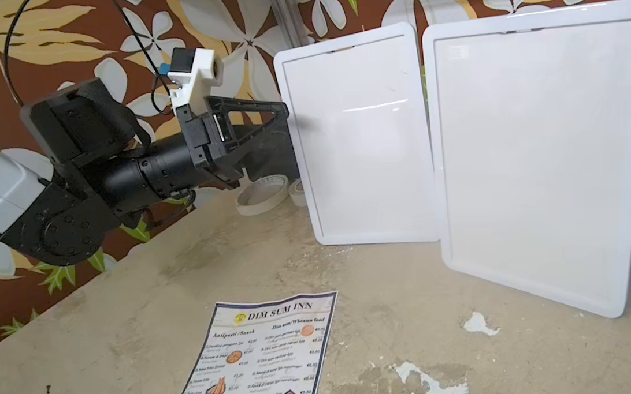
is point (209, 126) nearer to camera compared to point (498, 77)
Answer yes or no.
no
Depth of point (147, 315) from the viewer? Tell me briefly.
Around 53.6 cm.
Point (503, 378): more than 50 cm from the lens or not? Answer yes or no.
no
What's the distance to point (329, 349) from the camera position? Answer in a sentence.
The depth is 37.2 cm.
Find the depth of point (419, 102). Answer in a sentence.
Its depth is about 37.2 cm.
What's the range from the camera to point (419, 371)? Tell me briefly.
Estimated at 31.1 cm.
